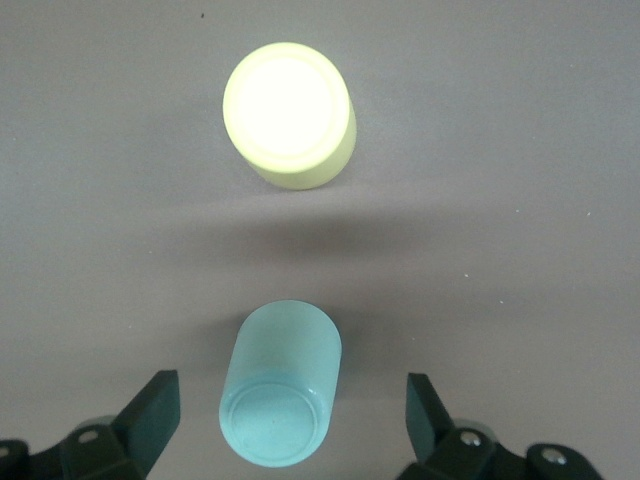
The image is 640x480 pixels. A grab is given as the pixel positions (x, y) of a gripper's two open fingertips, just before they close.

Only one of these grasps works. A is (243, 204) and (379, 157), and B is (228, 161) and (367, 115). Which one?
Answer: B

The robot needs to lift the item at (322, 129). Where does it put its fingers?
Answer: [[224, 156], [359, 81]]

